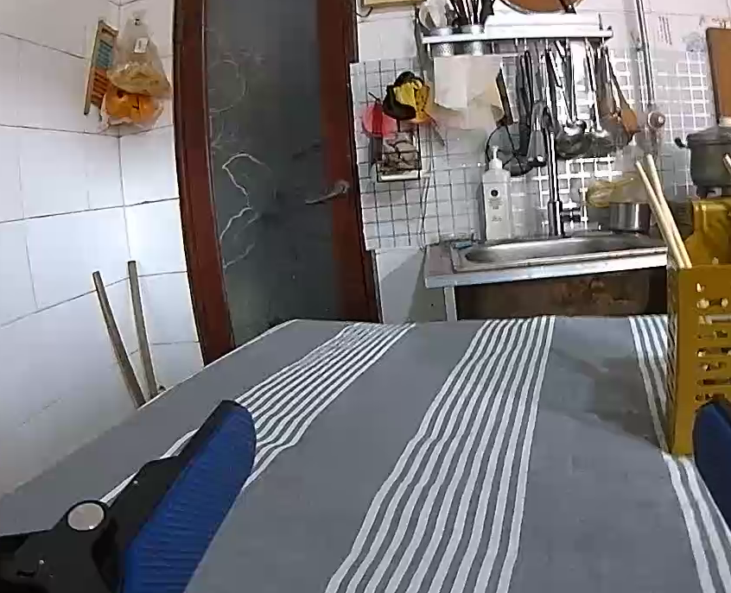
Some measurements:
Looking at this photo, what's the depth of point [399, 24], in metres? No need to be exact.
I'd say 1.51 metres.
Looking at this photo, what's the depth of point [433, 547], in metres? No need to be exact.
I'd say 0.25 metres.
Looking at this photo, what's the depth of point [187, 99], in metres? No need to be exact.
I'd say 1.66 metres.
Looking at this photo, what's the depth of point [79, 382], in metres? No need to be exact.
I'd say 1.43 metres.
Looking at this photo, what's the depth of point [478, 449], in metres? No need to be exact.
I'd say 0.35 metres.
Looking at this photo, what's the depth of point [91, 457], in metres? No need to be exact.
I'd say 0.37 metres.
